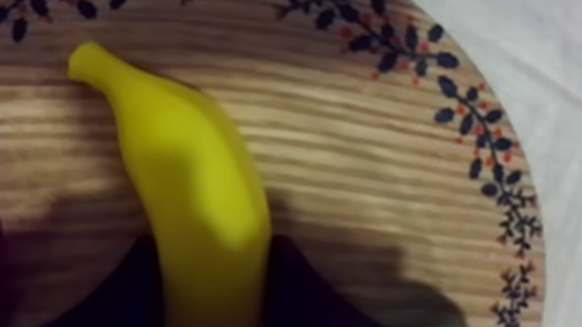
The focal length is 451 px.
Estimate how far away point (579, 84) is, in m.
0.15
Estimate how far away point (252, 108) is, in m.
0.14
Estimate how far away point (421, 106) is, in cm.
13.6
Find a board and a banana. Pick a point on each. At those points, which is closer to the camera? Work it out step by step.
Board: at (351, 124), depth ~ 13.7 cm
Banana: at (188, 204), depth ~ 11.4 cm
Comparison: 11.4 < 13.7
Closer to the camera: banana
